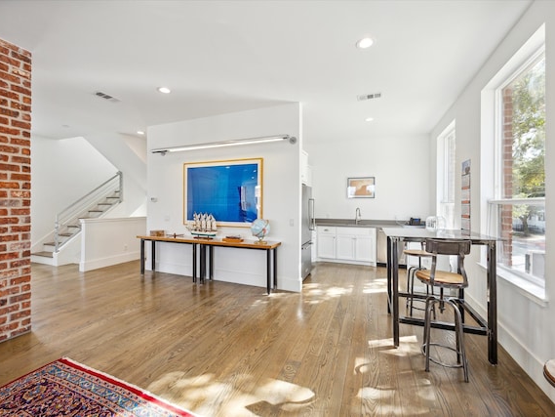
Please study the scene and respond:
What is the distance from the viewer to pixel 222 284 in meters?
4.42

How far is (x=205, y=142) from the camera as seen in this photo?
185 inches

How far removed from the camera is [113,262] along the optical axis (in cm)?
563

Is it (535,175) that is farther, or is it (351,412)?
(535,175)

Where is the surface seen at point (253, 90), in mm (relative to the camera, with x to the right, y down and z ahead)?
(-337, -1610, 3622)

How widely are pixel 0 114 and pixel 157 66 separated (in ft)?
5.06

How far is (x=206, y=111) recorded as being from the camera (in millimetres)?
4428

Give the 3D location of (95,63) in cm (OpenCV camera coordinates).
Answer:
(-206, -163, 295)

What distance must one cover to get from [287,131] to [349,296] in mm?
2639

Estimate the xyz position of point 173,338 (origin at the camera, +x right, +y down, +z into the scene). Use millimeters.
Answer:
(-1024, 1269, 2577)

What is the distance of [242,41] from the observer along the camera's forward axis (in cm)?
255

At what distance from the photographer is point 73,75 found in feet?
10.5

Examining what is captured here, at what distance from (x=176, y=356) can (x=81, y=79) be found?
3.50 meters

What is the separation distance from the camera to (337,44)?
2605 millimetres

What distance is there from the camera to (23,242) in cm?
255

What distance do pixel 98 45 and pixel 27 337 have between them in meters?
2.94

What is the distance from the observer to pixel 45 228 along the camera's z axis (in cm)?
641

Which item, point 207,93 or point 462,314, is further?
point 207,93

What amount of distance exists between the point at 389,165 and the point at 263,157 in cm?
338

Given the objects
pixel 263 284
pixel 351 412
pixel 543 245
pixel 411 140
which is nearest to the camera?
pixel 351 412

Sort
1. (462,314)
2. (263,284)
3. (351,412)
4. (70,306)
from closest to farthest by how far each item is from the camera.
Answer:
(351,412) < (462,314) < (70,306) < (263,284)

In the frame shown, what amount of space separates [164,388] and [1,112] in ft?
9.40

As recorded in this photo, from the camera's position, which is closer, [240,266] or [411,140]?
[240,266]
